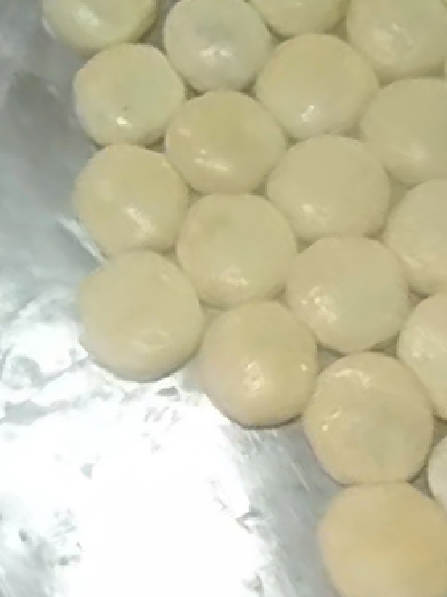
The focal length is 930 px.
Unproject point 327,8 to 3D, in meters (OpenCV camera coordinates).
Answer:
(0.056, -0.157, 0.504)

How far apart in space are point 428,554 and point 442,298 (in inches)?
4.75

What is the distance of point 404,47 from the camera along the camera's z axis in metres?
0.495

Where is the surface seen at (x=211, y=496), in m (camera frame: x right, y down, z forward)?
(-0.006, 0.093, 0.440)

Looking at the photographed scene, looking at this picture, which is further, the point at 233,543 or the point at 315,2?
the point at 315,2

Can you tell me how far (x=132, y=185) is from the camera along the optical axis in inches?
18.88

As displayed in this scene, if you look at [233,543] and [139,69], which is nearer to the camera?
[233,543]

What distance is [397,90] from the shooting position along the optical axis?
1.608 feet

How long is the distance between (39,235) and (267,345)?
0.133 m

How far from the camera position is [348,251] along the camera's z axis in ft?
1.518

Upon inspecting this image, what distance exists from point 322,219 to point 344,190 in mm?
20

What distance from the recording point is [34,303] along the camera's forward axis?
0.472 metres

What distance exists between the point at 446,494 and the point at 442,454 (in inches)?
0.75

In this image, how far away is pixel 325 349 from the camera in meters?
0.452

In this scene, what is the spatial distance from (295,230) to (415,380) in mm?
95

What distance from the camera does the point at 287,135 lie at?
1.595 ft

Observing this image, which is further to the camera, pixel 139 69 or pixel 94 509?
pixel 139 69

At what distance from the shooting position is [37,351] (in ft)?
1.530

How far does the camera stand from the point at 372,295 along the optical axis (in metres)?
0.457

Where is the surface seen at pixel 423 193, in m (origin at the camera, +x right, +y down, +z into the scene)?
(0.101, -0.053, 0.472)

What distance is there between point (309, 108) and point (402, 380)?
0.495 feet
